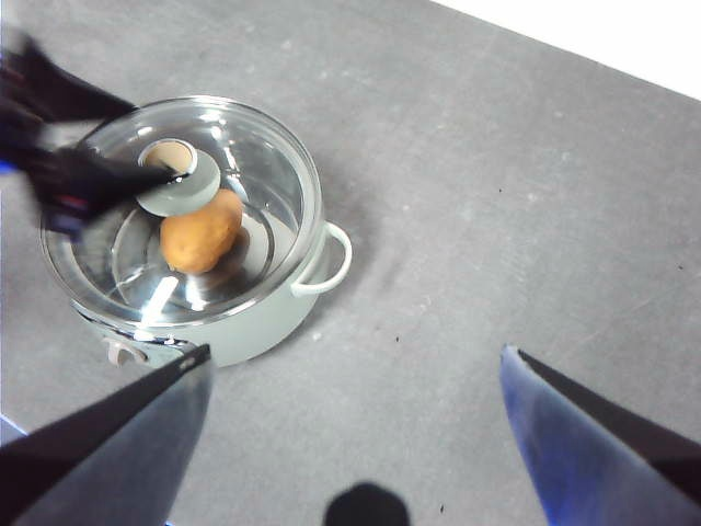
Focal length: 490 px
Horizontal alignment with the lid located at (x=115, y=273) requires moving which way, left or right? left
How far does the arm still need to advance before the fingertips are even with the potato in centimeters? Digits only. 32.3
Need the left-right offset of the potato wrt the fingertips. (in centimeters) left 15.2
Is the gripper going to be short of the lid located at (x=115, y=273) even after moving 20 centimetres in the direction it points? yes
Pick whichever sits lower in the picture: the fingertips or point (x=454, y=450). point (x=454, y=450)
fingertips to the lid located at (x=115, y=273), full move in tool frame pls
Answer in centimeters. left 24.1, then down 11.7, then forward 34.0
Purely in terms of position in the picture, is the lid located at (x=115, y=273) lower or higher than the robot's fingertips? higher
